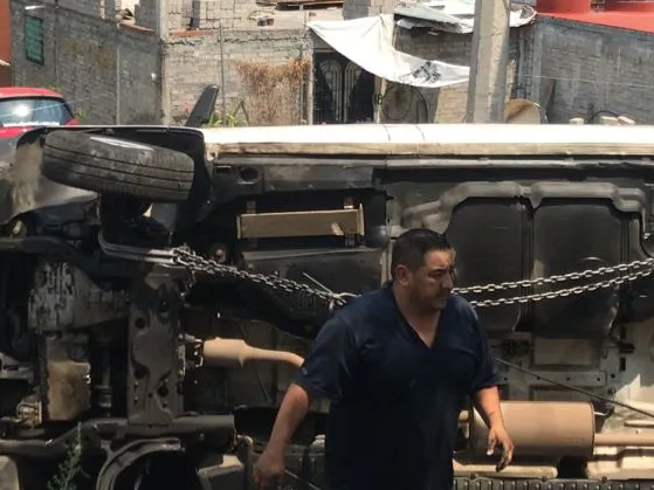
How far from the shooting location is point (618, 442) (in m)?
6.87

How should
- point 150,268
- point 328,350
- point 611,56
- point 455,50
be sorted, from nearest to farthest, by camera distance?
1. point 328,350
2. point 150,268
3. point 611,56
4. point 455,50

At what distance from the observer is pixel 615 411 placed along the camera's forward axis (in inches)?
272

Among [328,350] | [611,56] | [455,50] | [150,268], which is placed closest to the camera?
[328,350]

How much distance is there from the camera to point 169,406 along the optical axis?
6458mm

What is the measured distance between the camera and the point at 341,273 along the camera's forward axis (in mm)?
6561

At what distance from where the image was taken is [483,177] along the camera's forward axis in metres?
6.65

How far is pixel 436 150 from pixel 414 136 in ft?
0.41

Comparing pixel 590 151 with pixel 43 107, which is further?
pixel 43 107

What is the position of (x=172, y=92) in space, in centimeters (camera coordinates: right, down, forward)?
(-282, -278, 2915)

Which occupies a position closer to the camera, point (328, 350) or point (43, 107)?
point (328, 350)

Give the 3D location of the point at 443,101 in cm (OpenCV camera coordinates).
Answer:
(170, -211, 2382)

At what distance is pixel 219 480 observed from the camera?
6.54 m

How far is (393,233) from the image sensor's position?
6594 millimetres

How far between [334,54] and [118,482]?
22.2 m

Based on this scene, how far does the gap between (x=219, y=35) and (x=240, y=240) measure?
2243 cm

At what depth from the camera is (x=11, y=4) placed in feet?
136

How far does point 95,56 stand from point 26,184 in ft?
90.1

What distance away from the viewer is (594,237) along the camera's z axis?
21.6ft

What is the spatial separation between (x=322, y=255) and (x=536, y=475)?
1258mm

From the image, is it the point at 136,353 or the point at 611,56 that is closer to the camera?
the point at 136,353

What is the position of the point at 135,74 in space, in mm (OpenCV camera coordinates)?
(-3700, -3304, 30758)

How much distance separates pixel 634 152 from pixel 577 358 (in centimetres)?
90
